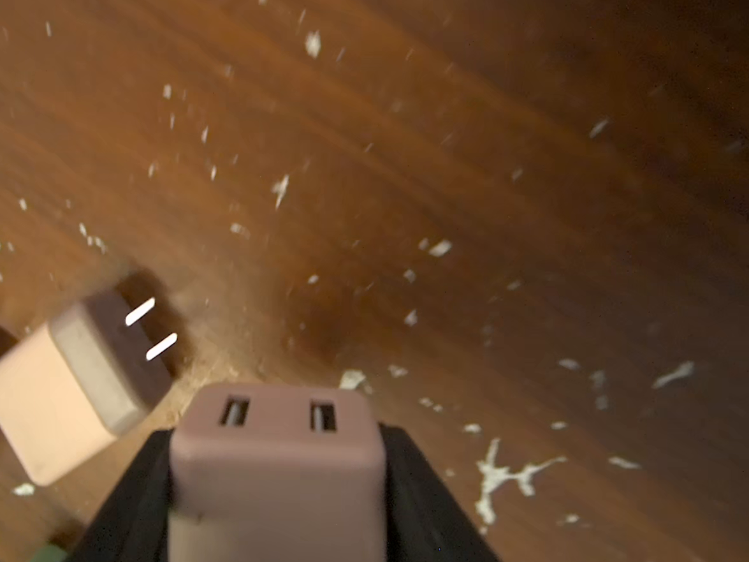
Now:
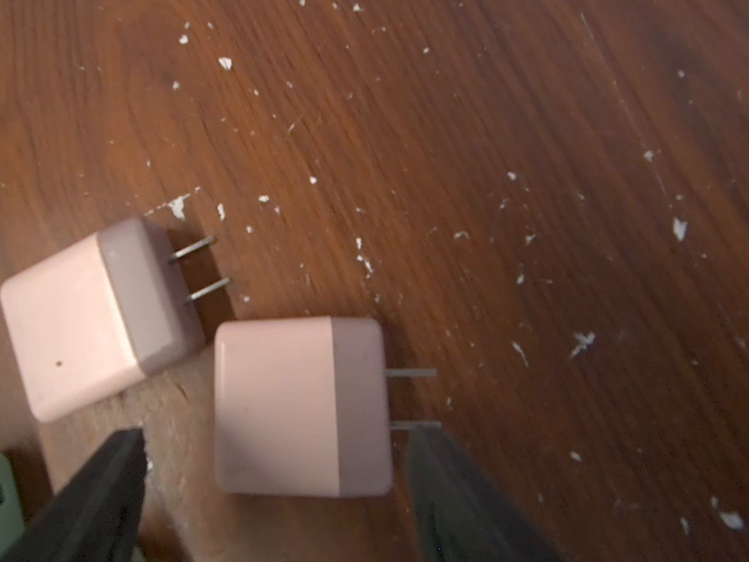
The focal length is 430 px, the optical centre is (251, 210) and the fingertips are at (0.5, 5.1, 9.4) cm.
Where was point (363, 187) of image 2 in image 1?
[62, 183]
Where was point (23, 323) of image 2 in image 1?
out of view
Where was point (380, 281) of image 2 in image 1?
[114, 249]
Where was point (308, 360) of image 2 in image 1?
[46, 363]
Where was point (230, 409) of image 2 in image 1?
[14, 433]
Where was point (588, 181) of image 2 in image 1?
[228, 53]
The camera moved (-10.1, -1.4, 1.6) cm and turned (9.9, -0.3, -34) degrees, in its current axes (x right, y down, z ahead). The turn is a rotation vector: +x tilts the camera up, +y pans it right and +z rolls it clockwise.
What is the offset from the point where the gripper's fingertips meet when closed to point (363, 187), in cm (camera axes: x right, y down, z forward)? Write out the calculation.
Match in image 1: (62, 183)
Lens distortion: small
With the camera's turn undone = (62, 183) rotated by (-9.9, 0.3, 34) degrees = (93, 154)
Shift in x = 93 - 363 = -270 px
Pixels from centre = 93 - 251 = -158 px
Depth = (focal length * move right - pixels from centre * move ahead) / shift = (430 * (-10.1) - (-158) * 1.6) / (-270) = (-4343 - (-252.8)) / (-270) = -4090.2 / (-270) = 15.1 cm
Right of the camera = (x - centre x) * depth / focal length = (363 - 251) * 15.1 / 430 = 3.9 cm
Down from the camera = (y - centre y) * depth / focal length = (187 - 210) * 15.1 / 430 = -0.8 cm
From the fingertips = (right, down, depth) - fingertips = (3.9, -0.8, 15.1) - (0.5, 5.1, 9.4) = (3.4, -5.9, 5.7) cm
Between the fingers? no
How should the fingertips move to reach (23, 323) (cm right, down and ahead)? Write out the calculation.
Match in image 1: out of view, so can't triangulate
Depth ≈ 12.0 cm
Right of the camera ≈ -6.4 cm
Down from the camera ≈ 2.9 cm
From the fingertips = (right, down, depth) - fingertips = (-6.4, 2.9, 12.0) - (0.5, 5.1, 9.4) = (-6.9, -2.2, 2.6) cm
Between the fingers? no
